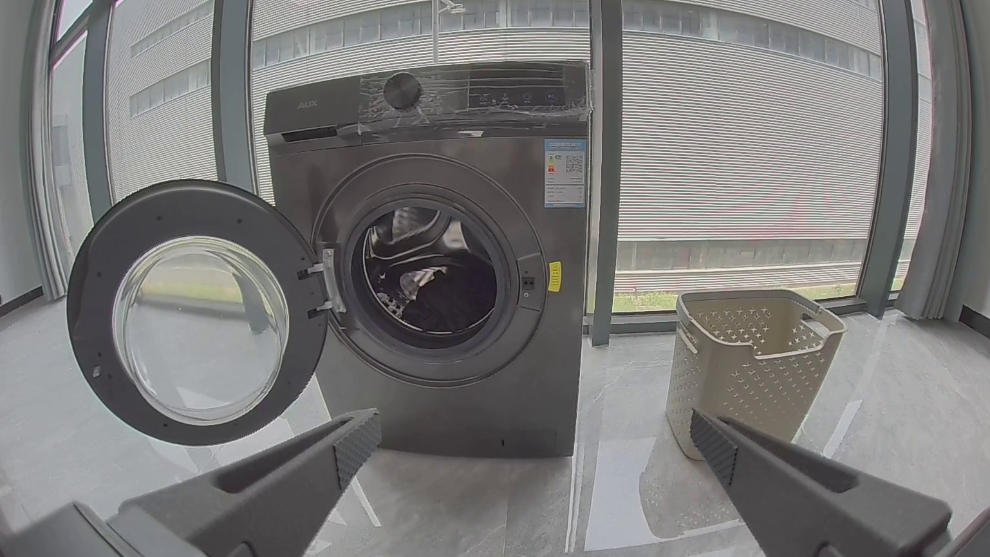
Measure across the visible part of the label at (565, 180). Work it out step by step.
Real size ≈ 10.7 cm
Edges: (565, 139), (565, 207)
Size in pixels = 207 - 139 = 68 px
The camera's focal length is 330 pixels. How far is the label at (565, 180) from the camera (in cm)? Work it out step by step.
Depth = focal length * real size / size in pixels = 330 * 10.7 / 68 = 51.9 cm
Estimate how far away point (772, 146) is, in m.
1.09
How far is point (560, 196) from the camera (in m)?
0.53
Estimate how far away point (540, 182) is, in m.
0.53
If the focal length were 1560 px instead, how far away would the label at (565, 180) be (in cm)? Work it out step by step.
Depth = focal length * real size / size in pixels = 1560 * 10.7 / 68 = 245.5 cm
